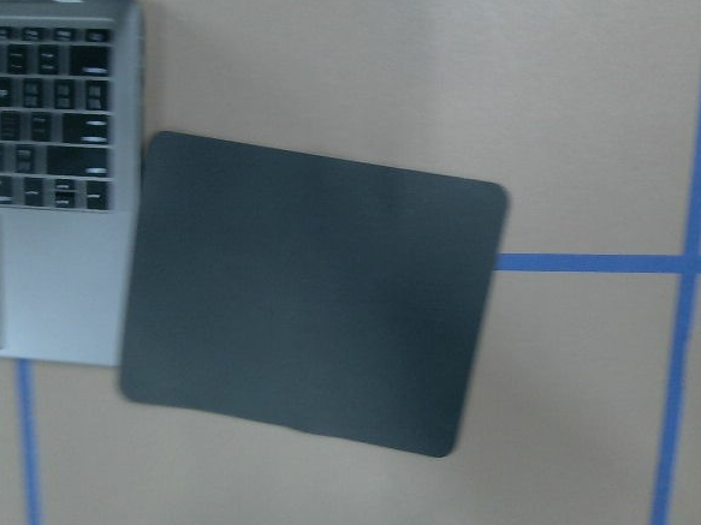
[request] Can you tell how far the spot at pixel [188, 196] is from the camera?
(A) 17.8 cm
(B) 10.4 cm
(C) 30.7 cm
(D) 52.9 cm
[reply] C
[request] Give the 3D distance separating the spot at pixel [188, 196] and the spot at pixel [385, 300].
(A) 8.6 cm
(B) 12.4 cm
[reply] B
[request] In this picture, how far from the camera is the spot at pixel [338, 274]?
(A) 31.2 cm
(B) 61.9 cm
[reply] A
